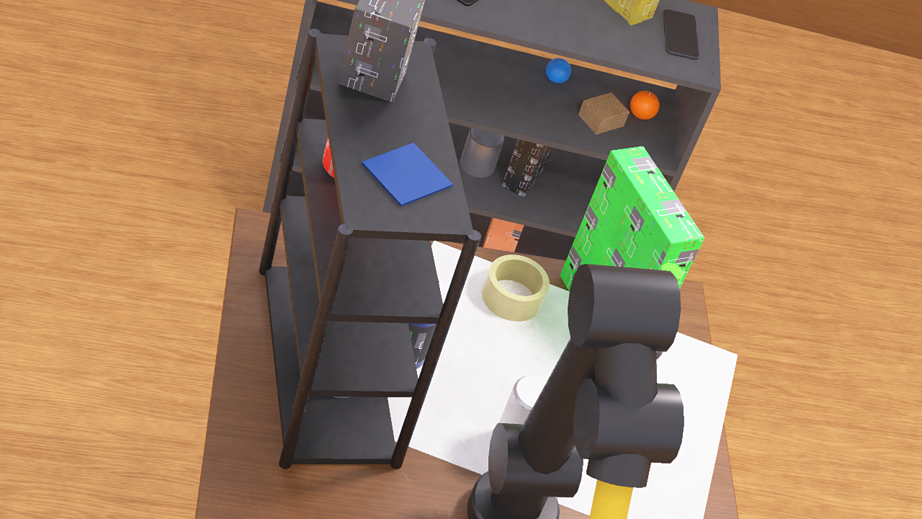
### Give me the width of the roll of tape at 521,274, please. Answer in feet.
0.3 feet

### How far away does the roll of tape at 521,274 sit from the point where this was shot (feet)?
8.2 feet

